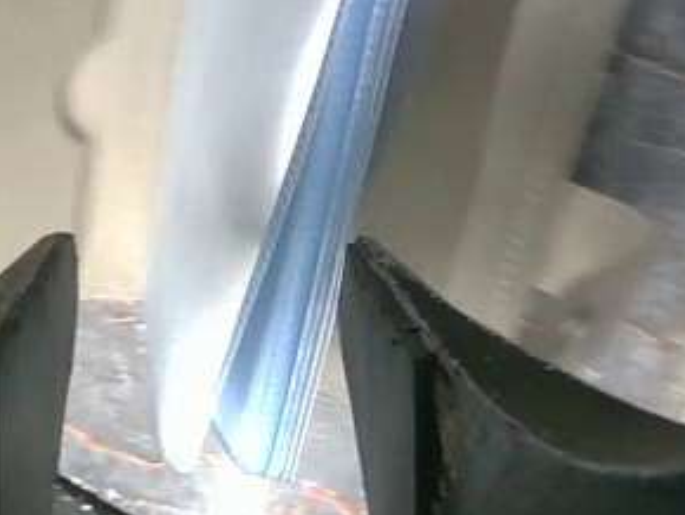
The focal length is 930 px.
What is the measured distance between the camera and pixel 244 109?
0.494 ft

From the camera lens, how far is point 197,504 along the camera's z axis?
243 millimetres

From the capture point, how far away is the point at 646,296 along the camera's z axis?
179mm

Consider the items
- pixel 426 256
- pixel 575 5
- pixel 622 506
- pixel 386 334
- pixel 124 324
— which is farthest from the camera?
pixel 124 324

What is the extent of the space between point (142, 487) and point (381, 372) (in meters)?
0.152

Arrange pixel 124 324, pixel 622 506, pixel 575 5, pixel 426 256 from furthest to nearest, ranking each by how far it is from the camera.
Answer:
pixel 124 324 > pixel 426 256 > pixel 575 5 > pixel 622 506

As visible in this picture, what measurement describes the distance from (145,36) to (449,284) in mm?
81

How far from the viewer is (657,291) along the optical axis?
178 mm

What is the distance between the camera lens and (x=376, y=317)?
12.0 cm

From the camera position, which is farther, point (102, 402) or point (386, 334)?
point (102, 402)

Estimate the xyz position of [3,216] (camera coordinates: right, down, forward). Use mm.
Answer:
(-76, -9, 200)

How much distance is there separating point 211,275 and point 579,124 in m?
0.071

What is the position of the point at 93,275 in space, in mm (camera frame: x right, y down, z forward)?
(-59, 4, 214)

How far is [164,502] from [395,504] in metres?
0.151

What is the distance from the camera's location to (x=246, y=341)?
157mm

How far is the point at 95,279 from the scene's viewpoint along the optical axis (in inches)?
8.48

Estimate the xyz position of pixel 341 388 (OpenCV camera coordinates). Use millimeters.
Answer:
(-1, 29, 213)

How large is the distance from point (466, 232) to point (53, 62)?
9.2cm

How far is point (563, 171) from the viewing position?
0.575 feet

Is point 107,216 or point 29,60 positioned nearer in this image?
point 29,60

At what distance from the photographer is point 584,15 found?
0.161 m

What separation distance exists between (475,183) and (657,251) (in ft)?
0.111

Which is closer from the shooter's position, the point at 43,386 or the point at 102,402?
the point at 43,386
